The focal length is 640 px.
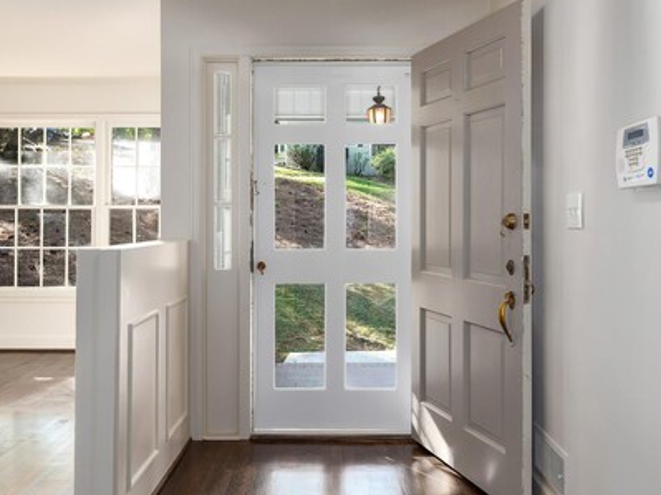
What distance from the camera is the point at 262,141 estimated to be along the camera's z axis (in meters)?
3.64

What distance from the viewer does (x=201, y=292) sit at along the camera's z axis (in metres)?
3.57

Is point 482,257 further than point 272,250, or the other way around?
point 272,250

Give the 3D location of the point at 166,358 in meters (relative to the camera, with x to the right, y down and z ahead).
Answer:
(-0.78, 0.53, 3.06)

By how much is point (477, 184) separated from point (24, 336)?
4923 millimetres

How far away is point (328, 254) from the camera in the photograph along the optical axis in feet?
12.1

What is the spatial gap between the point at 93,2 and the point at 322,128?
5.52 feet

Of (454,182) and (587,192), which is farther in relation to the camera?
(454,182)

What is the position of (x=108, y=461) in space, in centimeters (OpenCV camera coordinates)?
(-80, 77, 234)

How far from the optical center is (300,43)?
11.6 ft

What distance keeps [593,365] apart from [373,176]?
1.82 meters

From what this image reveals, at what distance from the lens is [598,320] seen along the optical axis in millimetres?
2119

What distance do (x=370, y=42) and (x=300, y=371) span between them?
1.93 m

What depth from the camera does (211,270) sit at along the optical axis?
11.8 feet

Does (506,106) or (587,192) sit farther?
(506,106)

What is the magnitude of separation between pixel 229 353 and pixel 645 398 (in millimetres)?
2309

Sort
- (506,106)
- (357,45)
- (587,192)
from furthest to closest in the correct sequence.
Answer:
(357,45)
(506,106)
(587,192)

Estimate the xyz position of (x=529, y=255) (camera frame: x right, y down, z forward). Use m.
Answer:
(0.80, 0.03, 2.56)

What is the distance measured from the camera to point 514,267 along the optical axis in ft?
8.58

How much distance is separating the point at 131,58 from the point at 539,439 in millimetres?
4293

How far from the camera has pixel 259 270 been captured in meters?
3.66

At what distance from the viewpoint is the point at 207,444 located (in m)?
3.55

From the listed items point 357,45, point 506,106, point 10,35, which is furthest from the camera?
point 10,35
